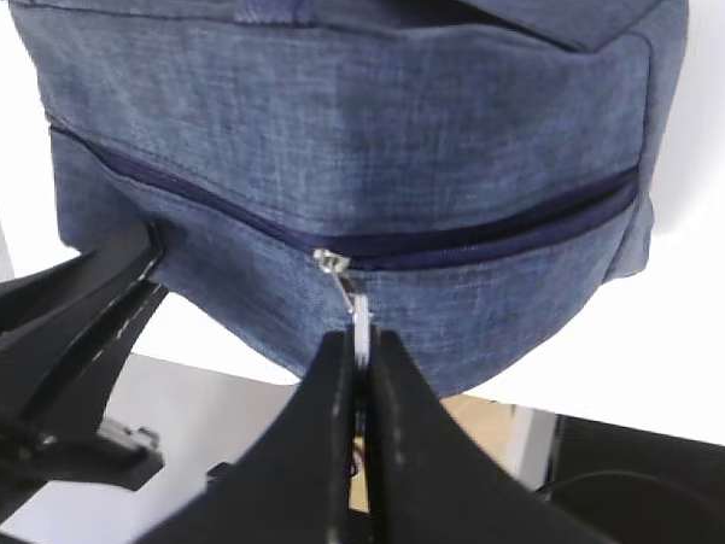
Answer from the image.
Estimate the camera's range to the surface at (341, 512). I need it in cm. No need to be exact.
7 cm from the camera.
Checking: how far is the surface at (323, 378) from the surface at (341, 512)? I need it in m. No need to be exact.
roughly 0.03 m
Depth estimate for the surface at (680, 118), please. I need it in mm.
267 mm or so.
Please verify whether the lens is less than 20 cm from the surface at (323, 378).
Yep
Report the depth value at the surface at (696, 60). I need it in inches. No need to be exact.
The depth is 10 in.
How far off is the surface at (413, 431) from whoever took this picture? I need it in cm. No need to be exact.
Approximately 8 cm.
